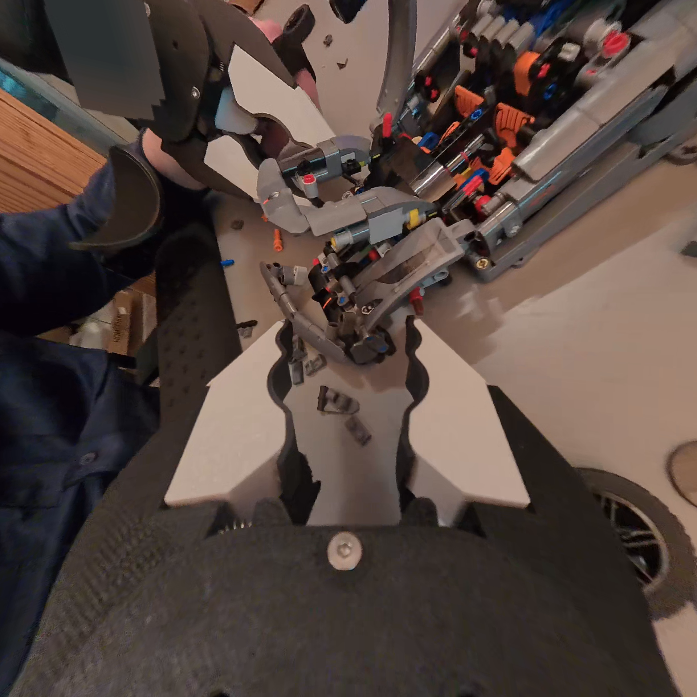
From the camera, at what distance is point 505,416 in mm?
81

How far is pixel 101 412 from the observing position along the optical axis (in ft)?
0.893

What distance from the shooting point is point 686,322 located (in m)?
0.110

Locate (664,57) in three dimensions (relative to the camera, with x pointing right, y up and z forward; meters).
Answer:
(0.102, 0.094, 0.094)

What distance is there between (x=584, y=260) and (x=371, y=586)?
6.21 inches

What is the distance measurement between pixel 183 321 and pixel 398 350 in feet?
0.729

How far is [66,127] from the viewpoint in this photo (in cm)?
292.2

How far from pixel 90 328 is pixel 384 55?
2.509 m

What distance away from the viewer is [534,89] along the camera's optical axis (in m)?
0.122

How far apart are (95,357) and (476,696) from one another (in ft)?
1.364

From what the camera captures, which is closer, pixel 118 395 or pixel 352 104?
pixel 352 104

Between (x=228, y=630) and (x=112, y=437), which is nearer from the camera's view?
(x=228, y=630)

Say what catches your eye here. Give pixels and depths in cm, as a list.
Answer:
- orange pin (277,240): 26.5 cm
- curved grey arch (302,324): 19.5 cm
- loose wheel (637,542): 9.2 cm

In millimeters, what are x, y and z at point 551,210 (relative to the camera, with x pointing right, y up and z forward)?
(91, 62, 131)

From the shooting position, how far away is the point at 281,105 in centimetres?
17.9

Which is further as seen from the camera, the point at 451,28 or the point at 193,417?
the point at 451,28

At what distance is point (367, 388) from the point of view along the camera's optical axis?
0.584 feet

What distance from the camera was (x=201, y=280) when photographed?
0.292 meters
